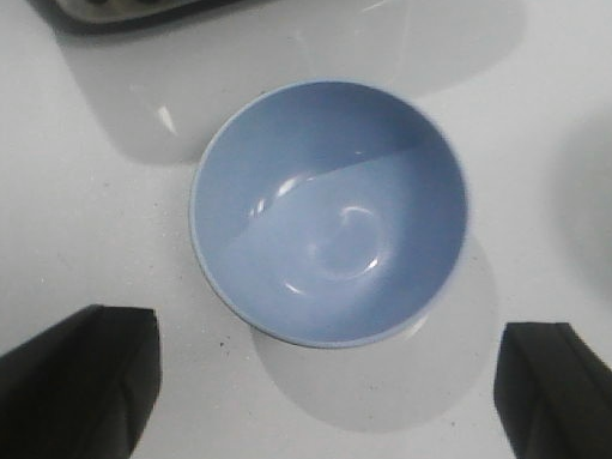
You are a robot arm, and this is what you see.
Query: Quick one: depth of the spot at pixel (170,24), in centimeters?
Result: About 38.4 cm from the camera.
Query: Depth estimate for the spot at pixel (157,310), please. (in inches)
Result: 12.9 in from the camera.
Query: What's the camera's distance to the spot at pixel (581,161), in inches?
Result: Somewhere near 12.9 in.
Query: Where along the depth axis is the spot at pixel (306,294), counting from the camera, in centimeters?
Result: The spot at pixel (306,294) sits about 32.4 cm away.
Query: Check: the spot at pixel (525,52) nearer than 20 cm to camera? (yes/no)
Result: No.
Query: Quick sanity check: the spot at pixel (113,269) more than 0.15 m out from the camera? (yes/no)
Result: Yes.
